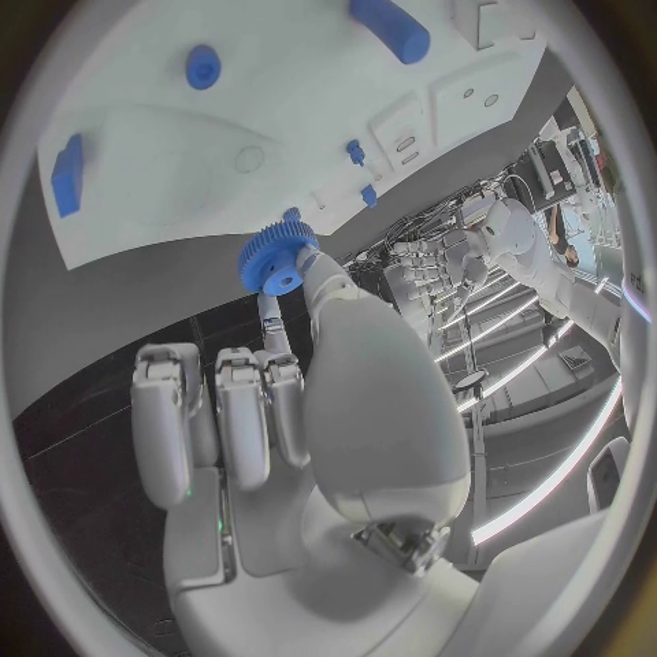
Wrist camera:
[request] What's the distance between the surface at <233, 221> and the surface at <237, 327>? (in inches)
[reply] around 25.3 inches
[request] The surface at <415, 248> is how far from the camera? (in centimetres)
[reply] around 31.6 centimetres
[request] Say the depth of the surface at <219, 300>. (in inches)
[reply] around 15.0 inches
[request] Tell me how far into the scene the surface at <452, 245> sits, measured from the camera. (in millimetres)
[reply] around 296 millimetres
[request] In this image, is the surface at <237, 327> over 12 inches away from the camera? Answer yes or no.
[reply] yes
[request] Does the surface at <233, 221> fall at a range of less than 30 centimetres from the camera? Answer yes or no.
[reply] yes
